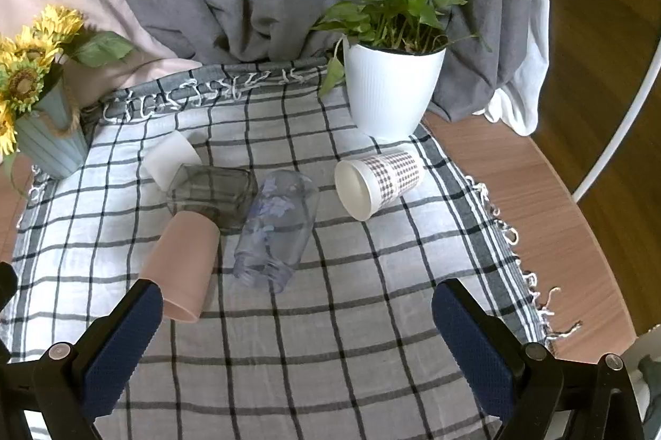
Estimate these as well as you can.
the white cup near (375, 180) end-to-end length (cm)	10.7
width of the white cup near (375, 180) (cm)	5.9
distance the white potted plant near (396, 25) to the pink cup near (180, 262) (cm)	39.4
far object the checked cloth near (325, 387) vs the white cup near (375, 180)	white cup
